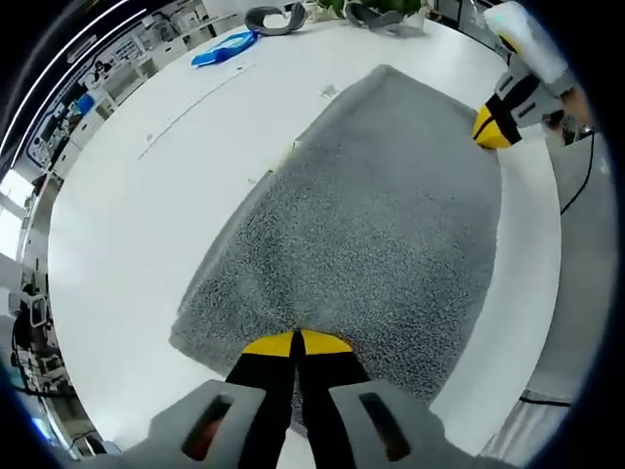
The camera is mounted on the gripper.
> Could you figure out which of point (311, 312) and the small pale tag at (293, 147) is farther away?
The small pale tag at (293, 147) lies farther out.
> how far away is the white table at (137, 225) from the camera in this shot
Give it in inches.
Depth: 6.9 in.
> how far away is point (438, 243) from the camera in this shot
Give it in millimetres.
Roughly 123 mm.
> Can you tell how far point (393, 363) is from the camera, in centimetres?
It's about 10.0 cm away.
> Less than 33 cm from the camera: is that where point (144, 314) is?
Yes
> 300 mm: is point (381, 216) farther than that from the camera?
No
